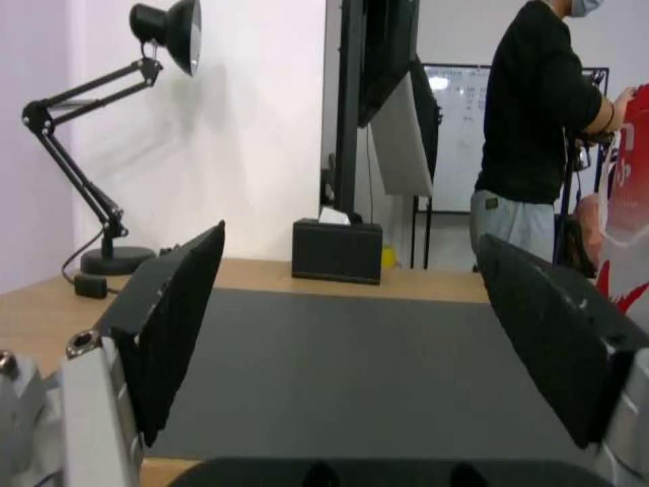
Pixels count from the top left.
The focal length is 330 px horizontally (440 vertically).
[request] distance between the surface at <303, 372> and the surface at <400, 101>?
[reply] Best guess: 1.63 m.
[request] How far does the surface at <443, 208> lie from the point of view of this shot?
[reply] The camera is 2.86 m from the surface at <443, 208>.
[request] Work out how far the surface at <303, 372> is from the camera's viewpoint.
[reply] The camera is 0.37 m from the surface at <303, 372>.
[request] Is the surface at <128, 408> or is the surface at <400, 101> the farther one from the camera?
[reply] I'd go with the surface at <400, 101>.
